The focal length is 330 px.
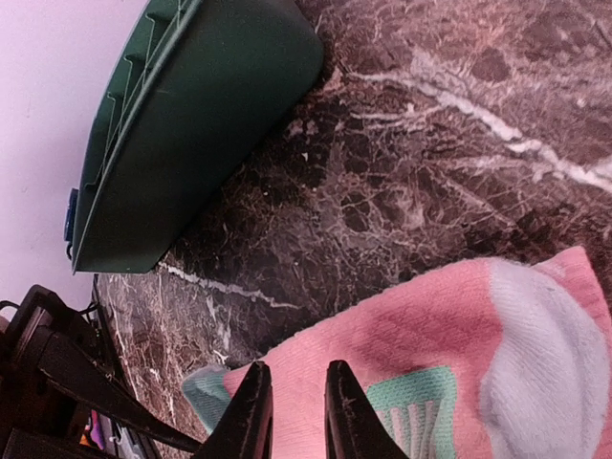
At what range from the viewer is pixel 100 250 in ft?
0.794

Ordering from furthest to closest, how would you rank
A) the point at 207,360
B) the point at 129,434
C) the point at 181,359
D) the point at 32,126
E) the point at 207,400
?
1. the point at 32,126
2. the point at 129,434
3. the point at 181,359
4. the point at 207,360
5. the point at 207,400

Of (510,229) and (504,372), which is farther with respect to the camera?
(510,229)

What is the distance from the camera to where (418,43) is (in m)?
0.126

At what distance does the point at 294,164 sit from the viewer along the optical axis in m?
0.177

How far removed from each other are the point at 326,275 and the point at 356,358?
50 mm

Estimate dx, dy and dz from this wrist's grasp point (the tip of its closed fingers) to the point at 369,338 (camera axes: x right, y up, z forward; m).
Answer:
(0.023, 0.016, 0.007)

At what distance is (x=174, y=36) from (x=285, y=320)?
0.143m

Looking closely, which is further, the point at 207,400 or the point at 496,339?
the point at 207,400

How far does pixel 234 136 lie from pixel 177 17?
4.61 inches

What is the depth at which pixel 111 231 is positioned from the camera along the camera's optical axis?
22.4cm

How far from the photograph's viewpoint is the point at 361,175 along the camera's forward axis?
0.141 metres

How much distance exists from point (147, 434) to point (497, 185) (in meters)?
0.164

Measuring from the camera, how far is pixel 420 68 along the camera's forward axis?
12.5 centimetres

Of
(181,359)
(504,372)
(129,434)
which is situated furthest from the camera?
(129,434)

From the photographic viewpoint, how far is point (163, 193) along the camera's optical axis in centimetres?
20.7

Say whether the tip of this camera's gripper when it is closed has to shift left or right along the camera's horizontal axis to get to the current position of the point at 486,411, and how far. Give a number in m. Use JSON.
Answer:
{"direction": "right", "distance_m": 0.045}

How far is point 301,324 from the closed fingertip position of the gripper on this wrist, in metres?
0.061

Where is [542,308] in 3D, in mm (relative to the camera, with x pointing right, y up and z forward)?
(58, -19, 61)

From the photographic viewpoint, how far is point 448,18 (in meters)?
0.116

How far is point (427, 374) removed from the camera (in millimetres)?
89

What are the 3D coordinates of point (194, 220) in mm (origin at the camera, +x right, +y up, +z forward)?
(-83, 7, 256)

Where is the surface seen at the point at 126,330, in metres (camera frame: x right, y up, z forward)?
(-0.223, -0.132, 0.376)

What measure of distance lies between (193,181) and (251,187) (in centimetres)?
4.1

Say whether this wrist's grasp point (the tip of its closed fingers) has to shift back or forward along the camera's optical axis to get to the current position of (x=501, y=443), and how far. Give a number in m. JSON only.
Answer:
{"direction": "back", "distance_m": 0.039}

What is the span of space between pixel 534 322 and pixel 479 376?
0.068 ft

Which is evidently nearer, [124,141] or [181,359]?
[124,141]
